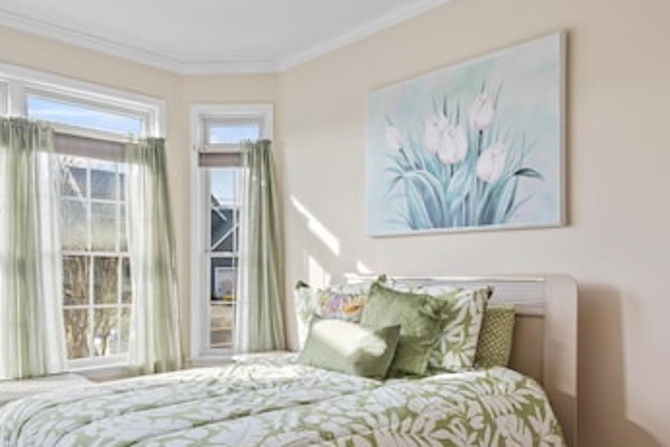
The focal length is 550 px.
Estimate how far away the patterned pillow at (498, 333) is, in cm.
257.8
